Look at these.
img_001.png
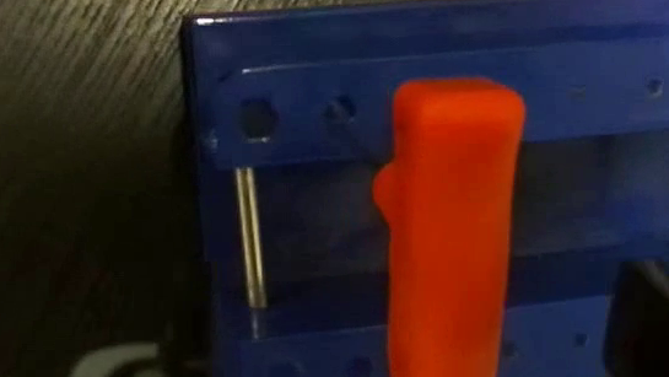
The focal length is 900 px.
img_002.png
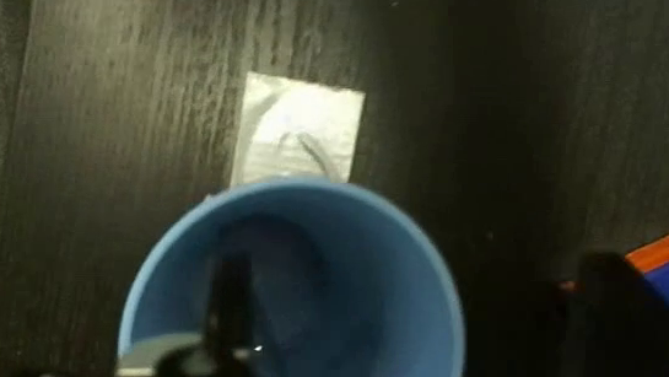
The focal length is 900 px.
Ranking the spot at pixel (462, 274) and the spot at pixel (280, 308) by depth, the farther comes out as the spot at pixel (462, 274).
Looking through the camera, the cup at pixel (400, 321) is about 10.0 inches away.
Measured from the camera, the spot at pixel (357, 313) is 11.4 inches away.
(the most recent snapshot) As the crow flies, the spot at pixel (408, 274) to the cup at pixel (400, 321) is 0.8 inches.
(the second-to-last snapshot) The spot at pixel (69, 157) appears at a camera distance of 12.4 inches.
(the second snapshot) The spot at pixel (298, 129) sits 14.9 inches from the camera.
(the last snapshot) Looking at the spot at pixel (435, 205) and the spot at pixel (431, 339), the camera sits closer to the spot at pixel (431, 339).
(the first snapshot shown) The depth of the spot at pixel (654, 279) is 6.2 inches.
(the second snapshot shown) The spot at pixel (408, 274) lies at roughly 9.4 inches from the camera.
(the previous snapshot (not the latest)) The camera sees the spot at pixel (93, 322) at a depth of 12.7 inches.
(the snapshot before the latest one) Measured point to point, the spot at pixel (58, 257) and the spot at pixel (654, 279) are 8.8 inches apart.
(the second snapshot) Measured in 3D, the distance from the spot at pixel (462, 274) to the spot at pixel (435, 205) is 1.3 inches.
